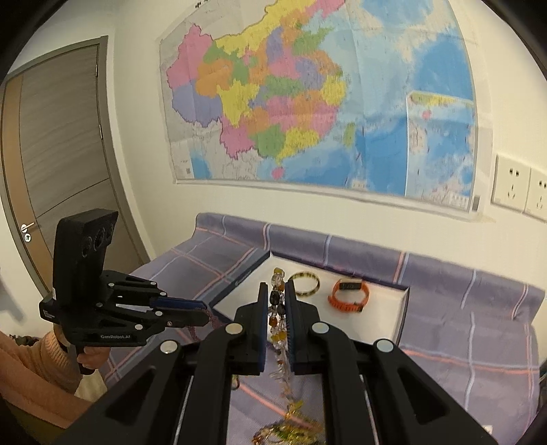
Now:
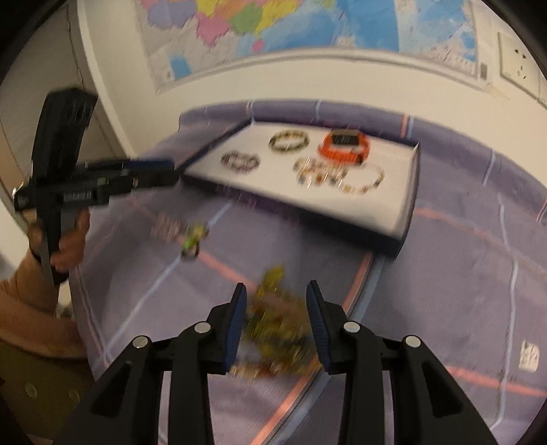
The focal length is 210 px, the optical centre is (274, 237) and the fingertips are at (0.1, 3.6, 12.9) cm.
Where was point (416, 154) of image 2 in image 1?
[406, 295]
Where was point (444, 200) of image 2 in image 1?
[422, 336]
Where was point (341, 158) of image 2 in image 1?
[346, 308]
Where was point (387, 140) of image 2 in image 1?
[384, 286]
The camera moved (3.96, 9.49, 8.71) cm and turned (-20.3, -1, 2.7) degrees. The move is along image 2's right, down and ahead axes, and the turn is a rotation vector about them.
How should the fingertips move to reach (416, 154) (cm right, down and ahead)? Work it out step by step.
In image 1: (406, 295)
Lens distortion: too large to triangulate
Depth by eye: about 21.2 cm
Right of the camera: about 18.5 cm
Down from the camera: about -10.8 cm
From the fingertips = (right, down, depth) - fingertips = (18.5, -10.8, 21.2) - (0.1, 3.6, 12.9) = (18.4, -14.4, 8.3) cm
Between the fingers? no
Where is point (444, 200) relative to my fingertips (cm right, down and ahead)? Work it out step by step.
In image 1: (422, 336)
Lens distortion: too large to triangulate
Depth by eye: about 18.2 cm
Right of the camera: about 19.8 cm
Down from the camera: about -4.3 cm
From the fingertips = (right, down, depth) - fingertips = (19.8, -4.3, 18.2) - (0.1, 3.6, 12.9) = (19.7, -7.9, 5.3) cm
Between the fingers? no
